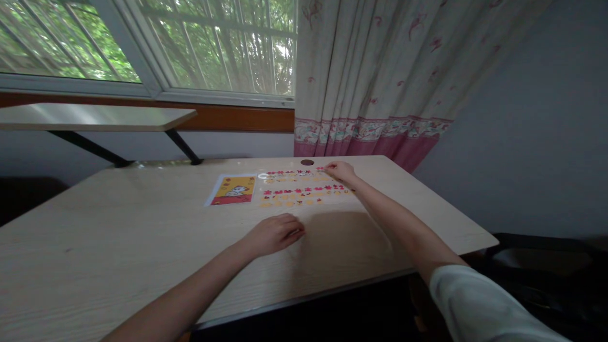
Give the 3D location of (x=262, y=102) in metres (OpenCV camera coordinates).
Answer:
(-0.188, -0.431, 0.718)

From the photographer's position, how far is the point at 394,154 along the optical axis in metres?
0.927

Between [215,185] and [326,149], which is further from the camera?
[326,149]

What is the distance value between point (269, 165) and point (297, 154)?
0.273 metres

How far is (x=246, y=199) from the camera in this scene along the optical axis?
42.5 cm

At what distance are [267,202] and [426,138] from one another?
3.543ft

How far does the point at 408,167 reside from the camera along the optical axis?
999 millimetres

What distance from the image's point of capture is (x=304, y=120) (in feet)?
2.193

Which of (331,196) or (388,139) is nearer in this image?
(331,196)

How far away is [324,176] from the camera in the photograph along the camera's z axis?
51.3 cm

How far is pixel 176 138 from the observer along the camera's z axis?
46.5 cm

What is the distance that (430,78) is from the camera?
614 mm

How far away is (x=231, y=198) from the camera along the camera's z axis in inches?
16.94

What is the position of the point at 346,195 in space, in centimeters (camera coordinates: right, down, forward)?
(12.7, 9.7, 43.2)

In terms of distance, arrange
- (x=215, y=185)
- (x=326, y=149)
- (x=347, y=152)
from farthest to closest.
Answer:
1. (x=347, y=152)
2. (x=326, y=149)
3. (x=215, y=185)

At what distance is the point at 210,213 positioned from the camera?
0.383m

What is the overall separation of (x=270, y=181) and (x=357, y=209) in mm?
281

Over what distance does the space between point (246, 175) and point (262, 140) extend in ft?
1.362

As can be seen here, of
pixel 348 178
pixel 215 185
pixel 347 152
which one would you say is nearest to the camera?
pixel 348 178

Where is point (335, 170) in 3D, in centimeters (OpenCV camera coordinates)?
(9.9, -0.1, 45.0)

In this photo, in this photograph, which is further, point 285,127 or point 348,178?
point 285,127

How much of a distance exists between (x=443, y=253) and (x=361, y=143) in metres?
0.714

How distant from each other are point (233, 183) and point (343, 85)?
60.3 cm
